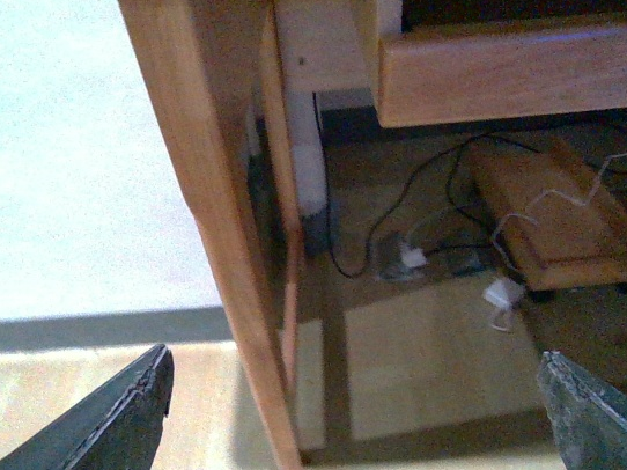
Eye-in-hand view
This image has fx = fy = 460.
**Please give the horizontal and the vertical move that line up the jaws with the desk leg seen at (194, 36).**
71 mm to the left, then 54 mm up

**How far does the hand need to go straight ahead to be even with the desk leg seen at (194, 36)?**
Approximately 192 mm

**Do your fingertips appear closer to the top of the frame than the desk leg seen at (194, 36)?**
No

